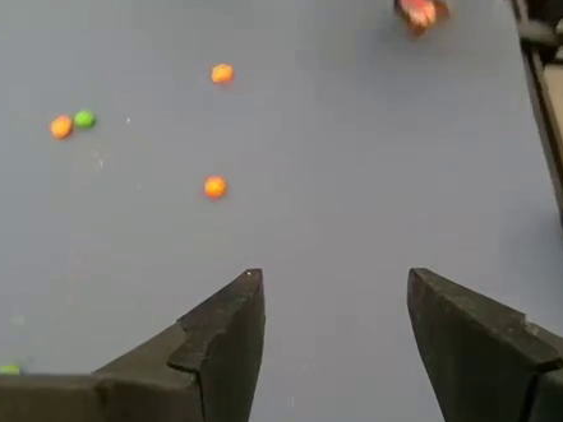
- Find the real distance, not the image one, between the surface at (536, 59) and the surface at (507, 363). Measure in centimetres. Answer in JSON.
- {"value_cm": 41.2}
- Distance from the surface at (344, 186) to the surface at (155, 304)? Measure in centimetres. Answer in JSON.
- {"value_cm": 15.2}
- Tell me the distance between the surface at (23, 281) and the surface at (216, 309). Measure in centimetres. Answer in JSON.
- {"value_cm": 24.1}
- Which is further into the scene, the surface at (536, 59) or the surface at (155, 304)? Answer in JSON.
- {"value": "surface at (536, 59)"}
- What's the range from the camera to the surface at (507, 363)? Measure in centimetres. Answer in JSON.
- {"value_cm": 6.1}
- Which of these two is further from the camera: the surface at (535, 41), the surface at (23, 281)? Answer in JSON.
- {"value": "surface at (535, 41)"}
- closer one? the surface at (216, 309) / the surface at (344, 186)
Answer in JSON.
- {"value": "surface at (216, 309)"}
